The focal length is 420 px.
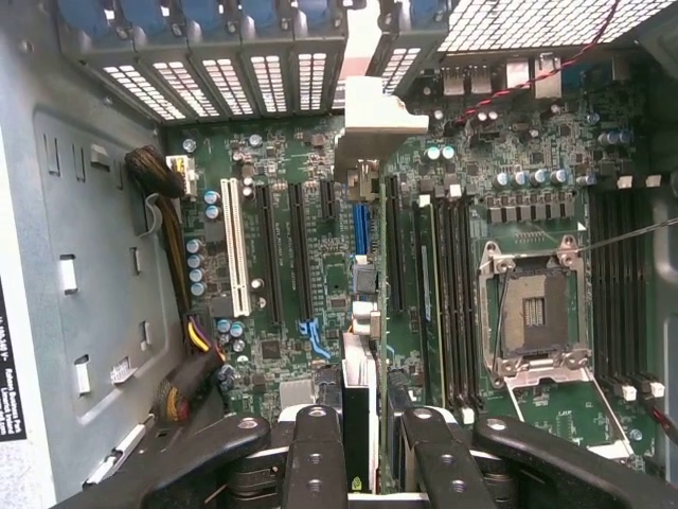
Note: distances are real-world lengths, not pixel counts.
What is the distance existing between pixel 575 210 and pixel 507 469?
0.243m

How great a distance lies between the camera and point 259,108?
246 mm

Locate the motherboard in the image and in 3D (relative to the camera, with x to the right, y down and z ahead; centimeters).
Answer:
(318, 265), at (-1.3, 0.4, 27.7)

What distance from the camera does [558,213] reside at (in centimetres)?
28.0

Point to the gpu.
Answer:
[357, 408]

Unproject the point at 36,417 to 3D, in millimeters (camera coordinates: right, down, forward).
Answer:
(-95, 49, 130)

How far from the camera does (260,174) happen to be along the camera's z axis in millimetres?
269

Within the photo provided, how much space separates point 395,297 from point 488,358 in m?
0.080

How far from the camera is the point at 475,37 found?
0.222 meters

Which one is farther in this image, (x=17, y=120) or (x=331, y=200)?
(x=331, y=200)

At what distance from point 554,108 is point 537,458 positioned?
25.1cm

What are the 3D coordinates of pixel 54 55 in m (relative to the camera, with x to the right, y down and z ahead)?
(-0.105, -0.076, 0.153)

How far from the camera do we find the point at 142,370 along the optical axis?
8.13 inches

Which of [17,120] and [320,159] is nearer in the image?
[17,120]

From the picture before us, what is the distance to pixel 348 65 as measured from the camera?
195 millimetres

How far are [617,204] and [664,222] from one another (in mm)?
37

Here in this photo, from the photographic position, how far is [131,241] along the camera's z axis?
210mm

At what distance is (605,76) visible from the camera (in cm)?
26.6

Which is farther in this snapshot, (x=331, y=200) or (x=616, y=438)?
(x=616, y=438)
